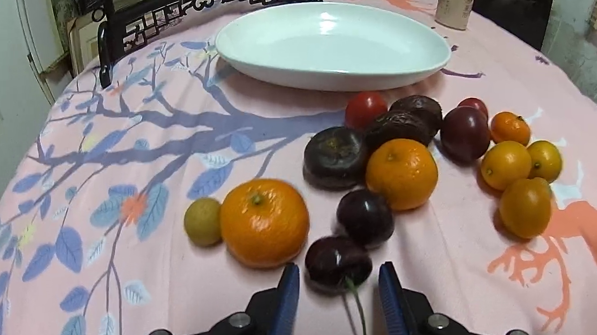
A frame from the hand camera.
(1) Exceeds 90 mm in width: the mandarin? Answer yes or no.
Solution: No.
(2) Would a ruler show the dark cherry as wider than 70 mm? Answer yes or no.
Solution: No.
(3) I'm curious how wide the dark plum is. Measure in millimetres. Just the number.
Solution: 26
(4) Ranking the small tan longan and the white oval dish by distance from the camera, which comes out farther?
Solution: white oval dish
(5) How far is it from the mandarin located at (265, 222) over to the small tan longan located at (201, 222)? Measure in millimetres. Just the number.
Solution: 39
